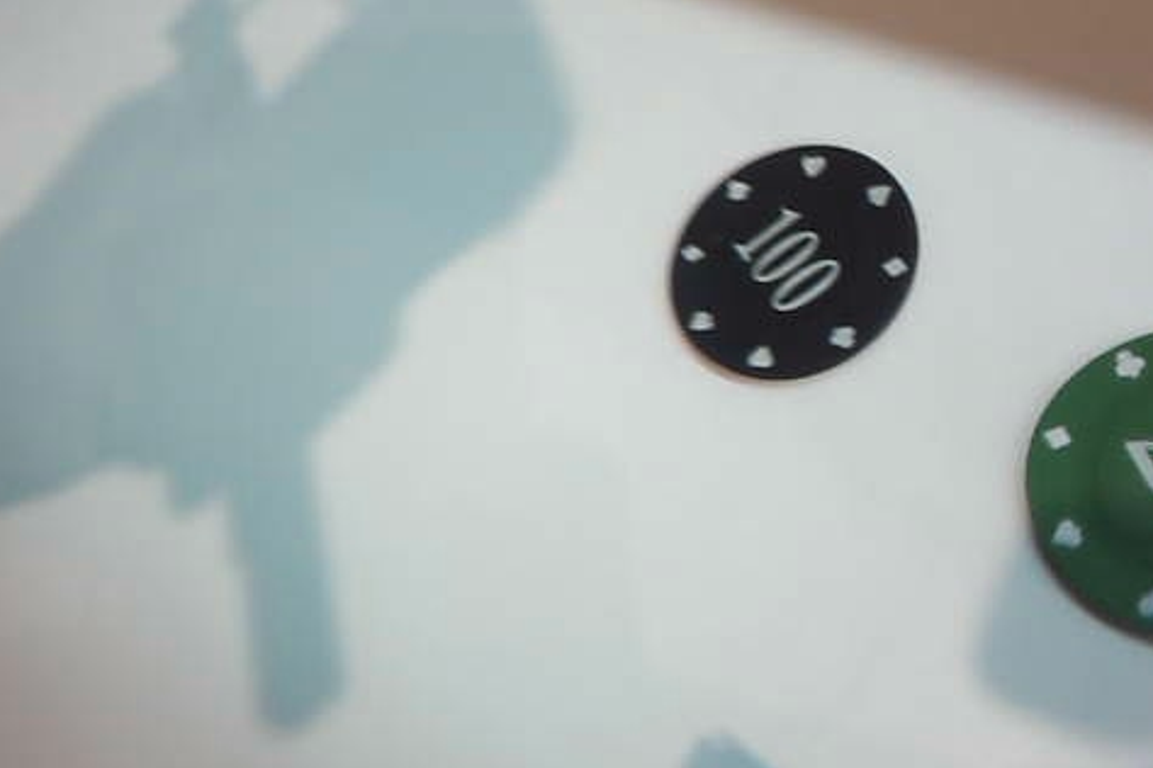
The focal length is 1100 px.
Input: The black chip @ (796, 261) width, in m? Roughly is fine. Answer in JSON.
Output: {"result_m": 0.04}
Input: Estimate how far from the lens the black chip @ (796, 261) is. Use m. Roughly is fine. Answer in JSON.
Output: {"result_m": 0.17}
